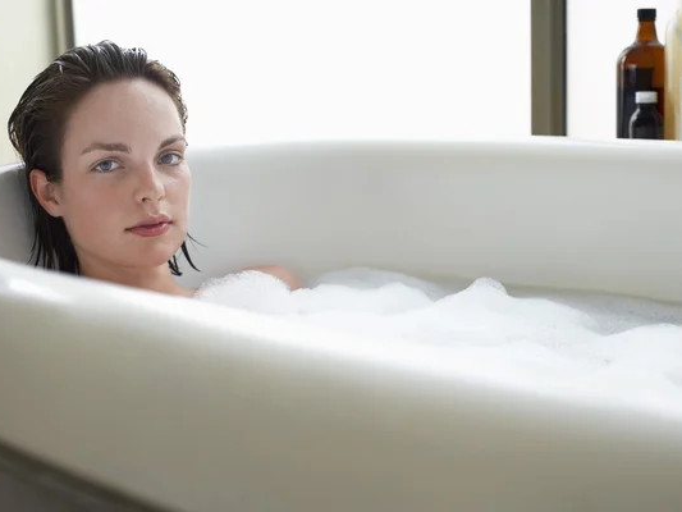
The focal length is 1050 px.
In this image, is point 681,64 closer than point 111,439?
No

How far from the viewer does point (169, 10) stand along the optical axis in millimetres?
3243

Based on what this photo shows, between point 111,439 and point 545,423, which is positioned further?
point 111,439

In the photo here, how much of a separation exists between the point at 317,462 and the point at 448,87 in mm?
2336

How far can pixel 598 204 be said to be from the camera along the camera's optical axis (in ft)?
5.31

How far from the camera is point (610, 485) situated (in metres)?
0.42

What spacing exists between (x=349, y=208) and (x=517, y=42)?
997 millimetres

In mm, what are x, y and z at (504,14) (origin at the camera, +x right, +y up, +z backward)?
(403, 593, -2580)

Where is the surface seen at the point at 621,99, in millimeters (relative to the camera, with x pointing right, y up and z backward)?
(523, 293, -1959)

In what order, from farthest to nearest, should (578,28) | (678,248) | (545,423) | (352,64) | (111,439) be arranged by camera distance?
(352,64) → (578,28) → (678,248) → (111,439) → (545,423)

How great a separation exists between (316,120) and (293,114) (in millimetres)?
90

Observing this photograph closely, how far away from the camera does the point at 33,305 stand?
24.2 inches

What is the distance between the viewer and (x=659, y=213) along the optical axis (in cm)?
158

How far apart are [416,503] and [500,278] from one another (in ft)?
4.22

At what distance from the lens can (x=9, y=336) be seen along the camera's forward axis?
62 cm

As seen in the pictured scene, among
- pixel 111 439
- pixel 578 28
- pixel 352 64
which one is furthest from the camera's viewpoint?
pixel 352 64

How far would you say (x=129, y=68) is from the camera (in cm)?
139

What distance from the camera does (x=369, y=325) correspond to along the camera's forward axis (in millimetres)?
1426

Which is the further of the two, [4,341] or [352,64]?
[352,64]

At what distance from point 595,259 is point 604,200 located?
93 mm

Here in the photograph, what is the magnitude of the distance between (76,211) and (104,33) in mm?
2136

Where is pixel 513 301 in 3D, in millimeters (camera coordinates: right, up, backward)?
(255, -67, -1551)

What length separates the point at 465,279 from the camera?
1734 mm
